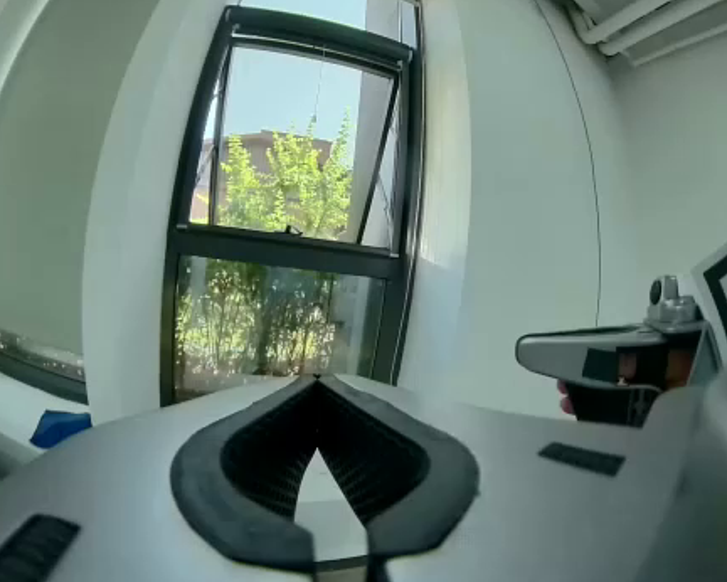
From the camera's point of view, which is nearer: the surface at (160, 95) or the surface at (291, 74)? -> The surface at (160, 95)
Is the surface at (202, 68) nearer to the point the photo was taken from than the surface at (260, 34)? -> Yes
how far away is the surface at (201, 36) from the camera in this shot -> 0.409 meters
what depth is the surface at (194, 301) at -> 0.758 meters
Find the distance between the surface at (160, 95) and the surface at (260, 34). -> 0.550 meters
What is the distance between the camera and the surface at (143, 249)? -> 0.450 meters
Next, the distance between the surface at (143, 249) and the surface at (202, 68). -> 0.609 meters
